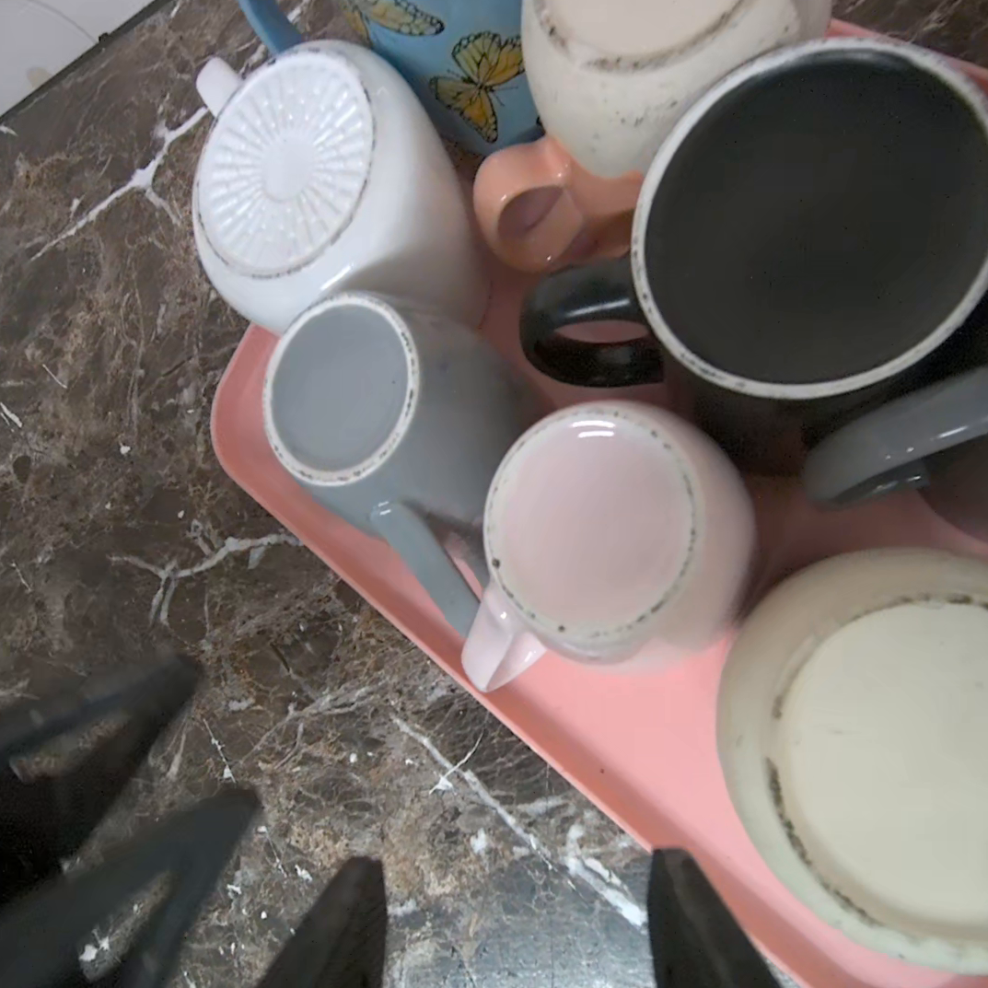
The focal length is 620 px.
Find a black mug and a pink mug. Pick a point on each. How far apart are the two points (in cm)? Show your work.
Black mug: pixel (820, 205), depth ≈ 14.1 cm
Pink mug: pixel (590, 521), depth ≈ 14.6 cm
Offset across the image ≈ 8.5 cm
Depth offset = 14.6 − 14.1 = 0.5 cm
Total distance = √(offset across the image² + depth offset²) = √(8.5² + 0.5²) = 8.5 cm
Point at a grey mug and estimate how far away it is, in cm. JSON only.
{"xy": [342, 397], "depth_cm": 17.6}
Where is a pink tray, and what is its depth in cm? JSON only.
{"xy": [590, 751], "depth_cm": 24.3}
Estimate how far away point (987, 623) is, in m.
0.12
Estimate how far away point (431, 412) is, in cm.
17.0
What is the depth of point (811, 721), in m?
0.13
